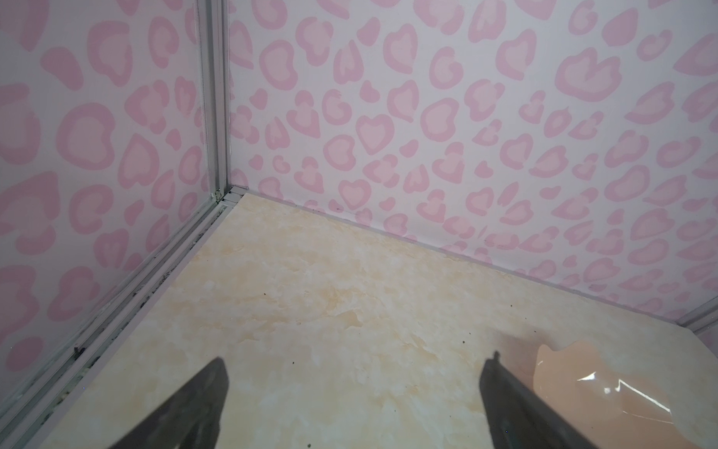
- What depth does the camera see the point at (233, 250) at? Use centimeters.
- It's roughly 43.7 centimeters from the lens.
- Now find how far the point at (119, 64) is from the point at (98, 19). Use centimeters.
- I get 4.4 centimeters.
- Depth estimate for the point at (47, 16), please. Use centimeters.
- Its depth is about 22.6 centimeters.
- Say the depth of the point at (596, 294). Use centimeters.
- Somewhere near 67.3 centimeters.
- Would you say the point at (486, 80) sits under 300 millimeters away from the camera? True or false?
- False.
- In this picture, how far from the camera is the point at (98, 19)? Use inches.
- Its depth is about 10.5 inches.
